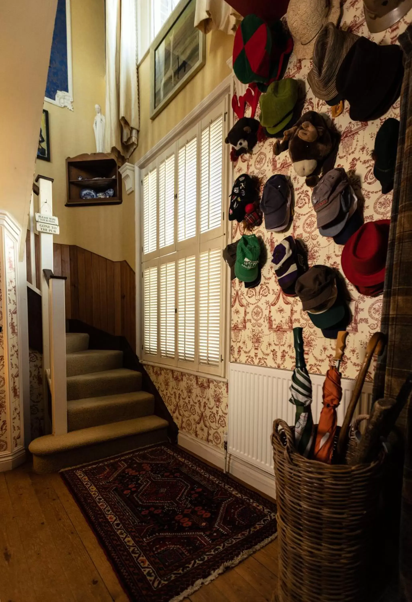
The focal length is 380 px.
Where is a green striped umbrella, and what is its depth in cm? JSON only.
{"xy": [301, 398], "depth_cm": 127.5}
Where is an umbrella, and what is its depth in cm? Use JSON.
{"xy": [330, 406], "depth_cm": 125.3}
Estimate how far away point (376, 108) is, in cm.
157.1
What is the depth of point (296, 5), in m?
1.788
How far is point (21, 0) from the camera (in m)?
1.513
